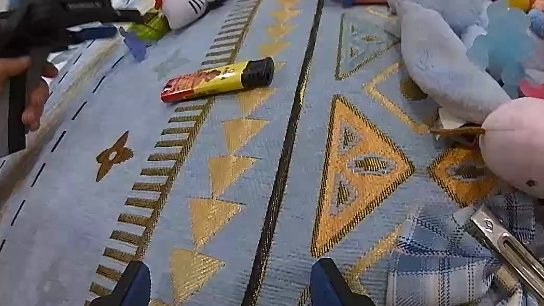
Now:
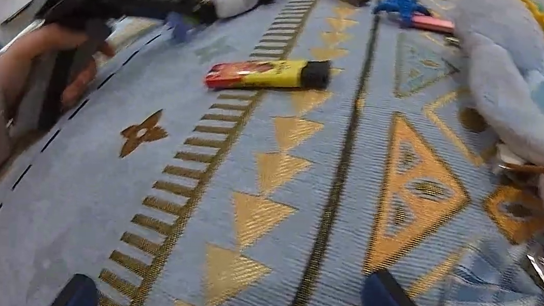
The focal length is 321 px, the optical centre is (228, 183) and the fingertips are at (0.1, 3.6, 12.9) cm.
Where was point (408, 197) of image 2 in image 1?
[351, 175]
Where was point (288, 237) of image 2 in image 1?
[238, 231]
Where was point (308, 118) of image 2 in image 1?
[254, 117]
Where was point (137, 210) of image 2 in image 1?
[113, 227]
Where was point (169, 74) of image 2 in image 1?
[132, 95]
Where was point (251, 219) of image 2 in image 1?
[206, 219]
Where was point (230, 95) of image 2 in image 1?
[185, 107]
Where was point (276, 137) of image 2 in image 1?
[226, 140]
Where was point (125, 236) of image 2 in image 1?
[106, 251]
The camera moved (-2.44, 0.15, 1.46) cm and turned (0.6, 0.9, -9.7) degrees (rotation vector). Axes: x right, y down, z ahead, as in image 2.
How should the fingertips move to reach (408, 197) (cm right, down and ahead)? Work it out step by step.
In image 1: (351, 175)
Lens distortion: too large to triangulate
Depth by eye ~ 11.7 cm
Right of the camera ~ 7.4 cm
Down from the camera ~ 0.6 cm
From the fingertips = (right, down, depth) - fingertips = (7.4, 0.6, 11.7) - (0.1, 3.6, 12.9) = (7.3, -3.0, -1.2) cm
Between the fingers? no
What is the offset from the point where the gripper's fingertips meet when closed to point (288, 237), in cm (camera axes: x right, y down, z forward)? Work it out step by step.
In image 1: (238, 231)
Lens distortion: small
Corrected for the turn = (238, 231) rotated by (-0.6, -0.9, 9.7) degrees = (224, 235)
Shift in x = 224 - 288 = -64 px
Pixels from centre = 224 - 228 = -4 px
Depth = (focal length * move right - pixels from centre * move ahead) / shift = (321 * (-2.44) - (-4) * 1.46) / (-64) = (-783.24 - (-5.84)) / (-64) = -777.4 / (-64) = 12.1 cm
Right of the camera = (x - centre x) * depth / focal length = (288 - 228) * 12.1 / 321 = 2.3 cm
Down from the camera = (y - centre y) * depth / focal length = (237 - 183) * 12.1 / 321 = 2.0 cm
From the fingertips = (right, down, depth) - fingertips = (2.3, 2.0, 12.1) - (0.1, 3.6, 12.9) = (2.2, -1.6, -0.8) cm
Between the fingers? maybe
